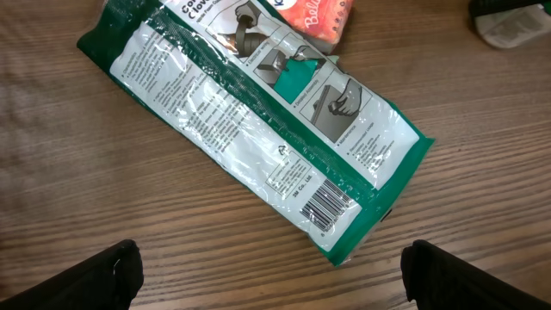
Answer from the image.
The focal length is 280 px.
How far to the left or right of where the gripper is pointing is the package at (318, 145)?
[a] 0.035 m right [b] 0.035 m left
a
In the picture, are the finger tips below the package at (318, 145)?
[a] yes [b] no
a
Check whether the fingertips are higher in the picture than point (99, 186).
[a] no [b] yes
a
